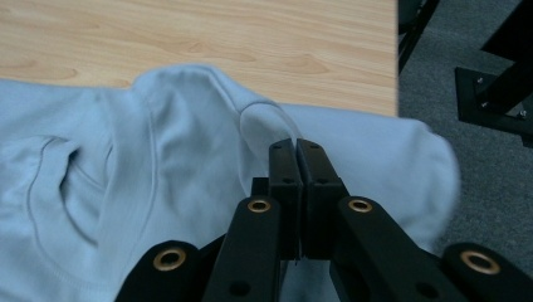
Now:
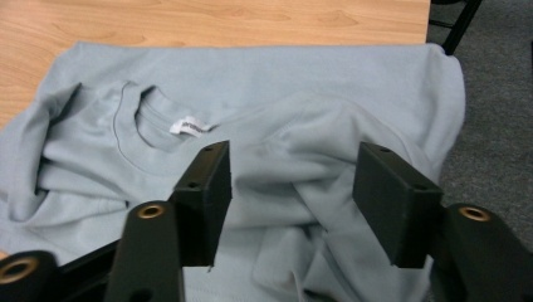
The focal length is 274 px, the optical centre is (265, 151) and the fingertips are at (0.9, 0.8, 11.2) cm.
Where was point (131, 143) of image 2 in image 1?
[56, 231]
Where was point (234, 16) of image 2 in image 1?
[190, 52]
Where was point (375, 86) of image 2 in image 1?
[358, 160]
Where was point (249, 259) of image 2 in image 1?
out of view
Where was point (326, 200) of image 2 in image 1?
out of view
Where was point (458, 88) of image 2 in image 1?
[449, 174]
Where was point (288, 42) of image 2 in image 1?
[254, 88]
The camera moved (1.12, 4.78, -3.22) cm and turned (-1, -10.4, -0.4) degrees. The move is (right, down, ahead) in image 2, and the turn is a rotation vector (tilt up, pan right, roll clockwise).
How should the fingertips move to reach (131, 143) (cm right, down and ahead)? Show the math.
Same point in image 1: (56, 231)
Lens distortion: small
With the camera's turn undone = (56, 231) rotated by (1, 10.4, 0.4) degrees = (126, 216)
Parallax in y = 216 − 143 = 73 px
Pixels from centre = 216 − 151 = 65 px
Depth = (focal length × move down − pixels from centre × move ahead) / parallax = (274 × 4.78 − 65 × (-3.22)) / 73 = (1309.72 − (-209.3)) / 73 = 1519.02 / 73 = 20.8 cm
Right of the camera = (x − centre x) × depth / focal length = (131 − 265) × 20.8 / 274 = -10.2 cm
Down from the camera = (y − centre y) × depth / focal length = (143 − 151) × 20.8 / 274 = -0.6 cm
Offset = (right, down, depth) − fingertips = (-10.2, -0.6, 20.8) − (0.9, 0.8, 11.2) = (-11.1, -1.4, 9.6) cm
Would the fingertips close on that exact spot? no
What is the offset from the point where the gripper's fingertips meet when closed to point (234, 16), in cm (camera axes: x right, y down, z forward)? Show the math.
Same point in image 1: (190, 52)
Lens distortion: small
With the camera's turn undone = (190, 52) rotated by (1, 10.4, 0.4) degrees = (242, 49)
Parallax in y = 49 − 16 = 33 px
Pixels from centre = 49 − 151 = -102 px
Depth = (focal length × move down − pixels from centre × move ahead) / parallax = (274 × 4.78 − (-102) × (-3.22)) / 33 = (1309.72 − 328.44) / 33 = 981.28 / 33 = 29.7 cm
Right of the camera = (x − centre x) × depth / focal length = (234 − 265) × 29.7 / 274 = -3.4 cm
Down from the camera = (y − centre y) × depth / focal length = (16 − 151) × 29.7 / 274 = -14.6 cm
Offset = (right, down, depth) − fingertips = (-3.4, -14.6, 29.7) − (0.9, 0.8, 11.2) = (-4.3, -15.4, 18.5) cm
Would the fingertips close on that exact spot? no
